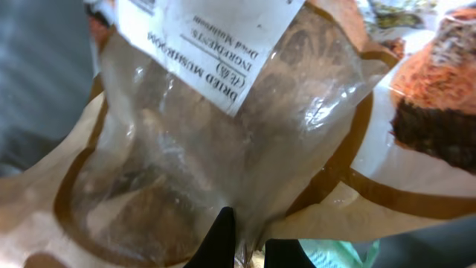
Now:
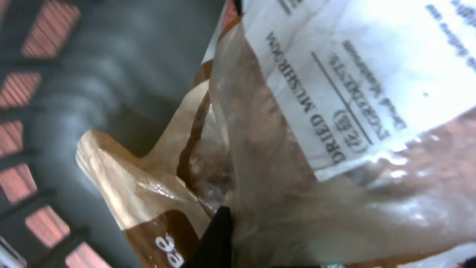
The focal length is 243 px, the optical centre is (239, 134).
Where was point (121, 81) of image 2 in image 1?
[24, 66]
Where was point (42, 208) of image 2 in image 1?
out of view
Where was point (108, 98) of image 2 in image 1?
[17, 86]
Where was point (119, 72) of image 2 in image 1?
[18, 56]
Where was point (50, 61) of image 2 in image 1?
out of view
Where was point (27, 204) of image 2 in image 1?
out of view
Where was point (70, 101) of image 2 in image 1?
out of view
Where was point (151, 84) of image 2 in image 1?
[56, 65]
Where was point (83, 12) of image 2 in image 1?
out of view
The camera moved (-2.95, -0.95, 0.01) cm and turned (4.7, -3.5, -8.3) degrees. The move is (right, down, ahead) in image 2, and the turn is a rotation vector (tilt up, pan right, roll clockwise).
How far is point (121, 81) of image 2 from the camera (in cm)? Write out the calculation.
In image 1: (24, 66)
Lens distortion: small
With the camera's turn undone = (24, 66) rotated by (-4.7, 3.5, 8.3) degrees = (63, 63)
Shift in x = 63 - 121 = -58 px
Pixels from centre = 63 - 239 = -176 px
Depth = (focal length * move right - pixels from centre * move ahead) / shift = (243 * (-2.95) - (-176) * 0.01) / (-58) = (-716.85 - (-1.76)) / (-58) = -715.09 / (-58) = 12.3 cm
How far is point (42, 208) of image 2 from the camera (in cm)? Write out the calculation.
In image 1: out of view, so can't triangulate
Depth: about 13.1 cm
